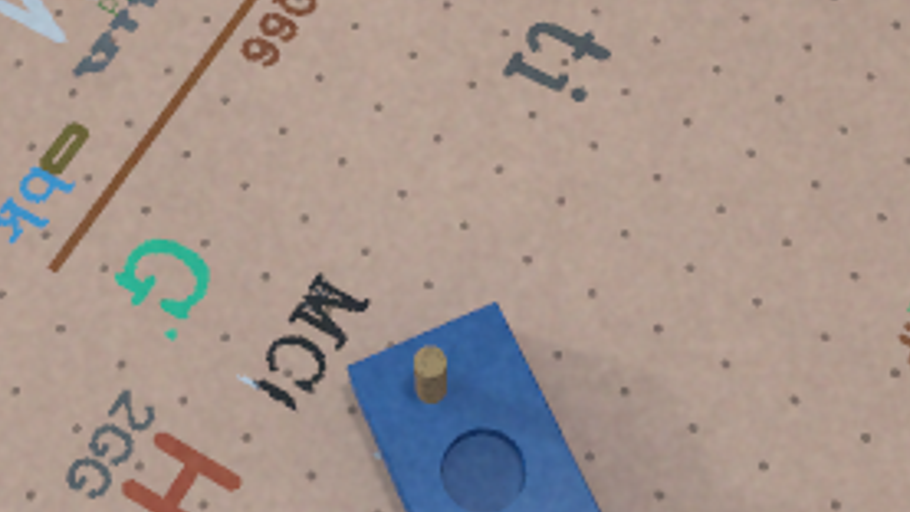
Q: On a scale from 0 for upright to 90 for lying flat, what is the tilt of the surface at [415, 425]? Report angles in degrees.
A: 90 deg
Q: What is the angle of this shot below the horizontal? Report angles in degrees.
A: 69 deg
